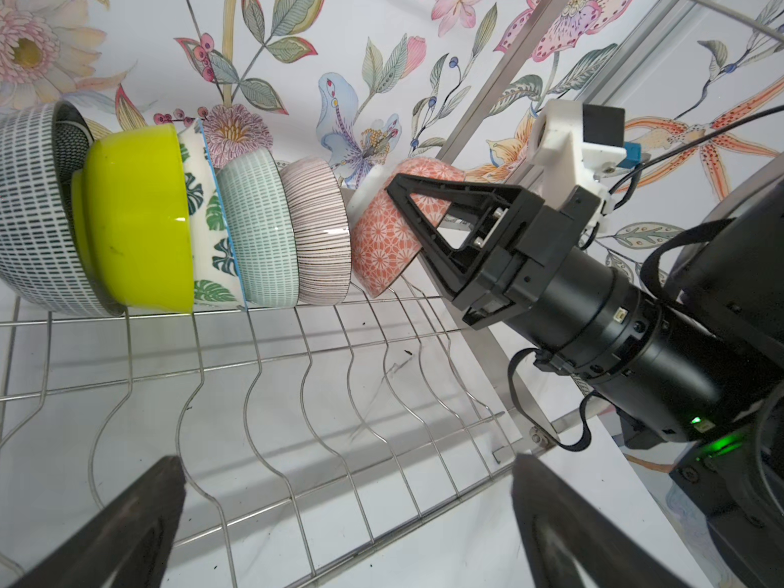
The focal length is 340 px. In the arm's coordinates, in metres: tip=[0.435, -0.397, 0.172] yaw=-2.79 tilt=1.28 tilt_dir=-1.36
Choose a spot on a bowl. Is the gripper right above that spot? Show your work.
Bowl: at (315, 201)
Spot straight below the gripper: (226, 569)
Gap right in the image ≈ -0.009 m, after correcting for the viewing angle (in raw pixels, the point is right of the landing spot)
Gap up in the image ≈ 0.168 m
Image right, in the arm's axes = (cos(yaw), sin(yaw)) = (cos(-2.79), sin(-2.79)) = (-0.939, -0.344)
Image up, in the arm's axes = (-sin(yaw), cos(yaw)) = (0.344, -0.939)
Move = gap right × image right + gap up × image up = -0.009 × (-0.939, -0.344) + 0.168 × (0.344, -0.939) = (0.066, -0.155) m
New position = tip + move = (0.435, -0.397) + (0.066, -0.155) = (0.501, -0.552) m
Length of the move = √(0.066² + (-0.155)²) = 0.168 m
Lined up (within 0.02 m)? 0.168 ≥ 0.02, so no
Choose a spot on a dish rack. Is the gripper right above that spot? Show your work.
Dish rack: at (338, 420)
Spot straight below the gripper: (226, 569)
Gap right in the image ≈ 0.068 m
Gap up in the image ≈ 0.094 m
Image right, in the arm's axes = (cos(yaw), sin(yaw)) = (cos(-2.79), sin(-2.79)) = (-0.939, -0.344)
Image up, in the arm's axes = (-sin(yaw), cos(yaw)) = (0.344, -0.939)
Move = gap right × image right + gap up × image up = 0.068 × (-0.939, -0.344) + 0.094 × (0.344, -0.939) = (-0.032, -0.112) m
New position = tip + move = (0.435, -0.397) + (-0.032, -0.112) = (0.403, -0.509) m
Length of the move = √((-0.032)² + (-0.112)²) = 0.116 m
Lined up (within 0.02 m)? 0.116 ≥ 0.02, so no
